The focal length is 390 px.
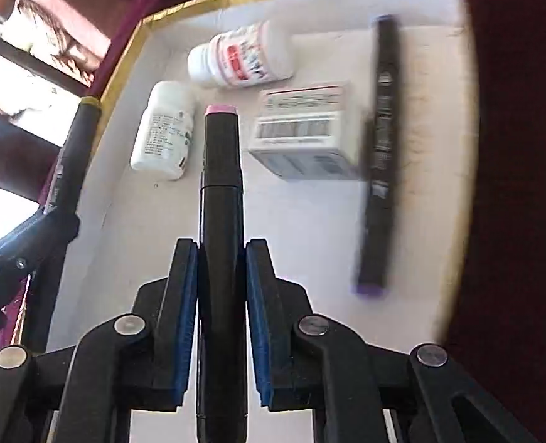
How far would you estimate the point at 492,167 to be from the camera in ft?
0.493

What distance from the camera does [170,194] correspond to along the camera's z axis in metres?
0.234

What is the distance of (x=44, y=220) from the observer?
0.164 metres

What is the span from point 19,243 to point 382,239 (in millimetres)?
159

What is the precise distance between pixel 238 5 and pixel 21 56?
0.563m

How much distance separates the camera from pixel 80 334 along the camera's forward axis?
235mm

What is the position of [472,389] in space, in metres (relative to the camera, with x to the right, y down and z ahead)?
(0.040, 0.035, 0.065)

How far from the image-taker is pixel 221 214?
12.4 centimetres

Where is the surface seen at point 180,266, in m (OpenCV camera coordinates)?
(-0.025, 0.013, 0.103)

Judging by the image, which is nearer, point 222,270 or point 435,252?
point 222,270

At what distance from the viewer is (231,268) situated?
117mm

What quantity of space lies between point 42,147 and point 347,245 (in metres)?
0.616

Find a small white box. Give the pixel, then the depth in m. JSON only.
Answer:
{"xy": [307, 133], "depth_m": 0.159}

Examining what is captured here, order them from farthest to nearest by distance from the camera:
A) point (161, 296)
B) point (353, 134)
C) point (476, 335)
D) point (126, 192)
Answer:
point (126, 192) → point (353, 134) → point (476, 335) → point (161, 296)

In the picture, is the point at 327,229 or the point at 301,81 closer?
the point at 327,229

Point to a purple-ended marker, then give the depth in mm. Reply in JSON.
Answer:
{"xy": [380, 151], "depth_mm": 163}

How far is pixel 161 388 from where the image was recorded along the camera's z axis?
68mm

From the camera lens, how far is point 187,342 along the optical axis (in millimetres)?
81

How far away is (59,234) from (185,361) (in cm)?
12.6
